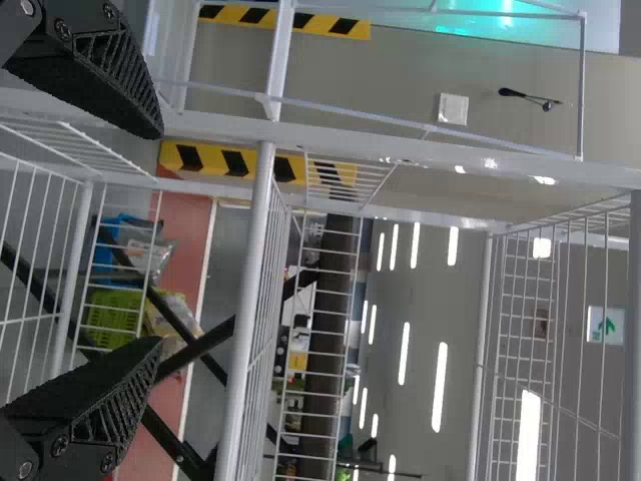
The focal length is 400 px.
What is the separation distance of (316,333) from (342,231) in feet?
0.453

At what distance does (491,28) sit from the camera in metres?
1.640

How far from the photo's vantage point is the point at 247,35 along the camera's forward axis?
1.635 metres

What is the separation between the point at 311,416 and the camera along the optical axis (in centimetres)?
50.7

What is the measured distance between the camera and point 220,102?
5.197 ft

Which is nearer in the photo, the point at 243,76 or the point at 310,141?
the point at 310,141

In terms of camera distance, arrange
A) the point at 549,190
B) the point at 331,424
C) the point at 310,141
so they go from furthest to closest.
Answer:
the point at 549,190 → the point at 331,424 → the point at 310,141

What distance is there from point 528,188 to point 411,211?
1240mm

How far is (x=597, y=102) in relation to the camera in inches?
62.46

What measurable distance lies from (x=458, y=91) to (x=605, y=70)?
61.8cm

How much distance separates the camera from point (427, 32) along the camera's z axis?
1.632 m

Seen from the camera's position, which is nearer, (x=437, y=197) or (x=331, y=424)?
(x=331, y=424)

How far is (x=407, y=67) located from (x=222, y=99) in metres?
0.764

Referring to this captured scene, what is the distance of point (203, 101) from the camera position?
158.6cm

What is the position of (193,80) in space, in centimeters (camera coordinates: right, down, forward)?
(-51.9, -64.4, 161.4)

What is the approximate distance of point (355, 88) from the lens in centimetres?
160.1

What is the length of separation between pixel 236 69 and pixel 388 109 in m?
0.644

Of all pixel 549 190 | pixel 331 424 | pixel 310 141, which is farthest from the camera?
pixel 549 190

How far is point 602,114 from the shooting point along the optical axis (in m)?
1.579

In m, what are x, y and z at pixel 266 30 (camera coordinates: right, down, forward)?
(-0.221, -0.863, 1.637)

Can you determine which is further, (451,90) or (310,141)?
(451,90)

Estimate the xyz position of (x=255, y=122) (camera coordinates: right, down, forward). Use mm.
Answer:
(-44, -79, 274)

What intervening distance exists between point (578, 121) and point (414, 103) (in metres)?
0.658
